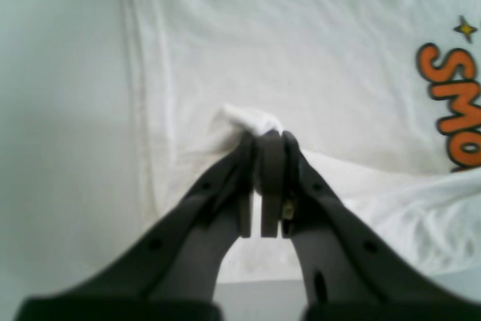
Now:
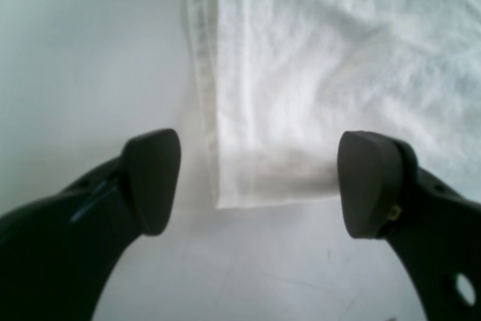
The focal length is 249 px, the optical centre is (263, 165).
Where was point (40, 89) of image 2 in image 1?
[34, 188]
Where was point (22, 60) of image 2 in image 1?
[16, 162]
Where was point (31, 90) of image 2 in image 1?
[26, 189]
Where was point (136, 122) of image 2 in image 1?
[115, 217]
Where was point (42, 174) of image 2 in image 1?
[39, 259]
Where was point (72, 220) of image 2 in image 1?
on the gripper
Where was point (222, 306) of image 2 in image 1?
out of view
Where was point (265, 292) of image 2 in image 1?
out of view
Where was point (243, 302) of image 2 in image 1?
out of view
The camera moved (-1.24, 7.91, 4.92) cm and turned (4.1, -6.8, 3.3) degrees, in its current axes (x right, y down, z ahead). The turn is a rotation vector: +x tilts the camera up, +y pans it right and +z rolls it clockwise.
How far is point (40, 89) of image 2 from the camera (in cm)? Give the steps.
Same point in image 1: (34, 188)
Lens distortion: small
With the camera's turn undone = (34, 188) rotated by (-4.1, 6.8, -3.3) degrees = (83, 214)
Shift in y = 214 - 89 = 125 px
Pixels from centre = 214 - 165 = 49 px
Depth = (focal length · move down - pixels from centre · move ahead) / shift = (249 · 7.91 - 49 · 4.92) / 125 = (1969.59 - 241.08) / 125 = 1728.51 / 125 = 13.8 cm
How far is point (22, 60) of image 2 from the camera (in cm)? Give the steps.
Same point in image 1: (16, 162)
Lens distortion: too large to triangulate
Depth by eye ≈ 13.8 cm
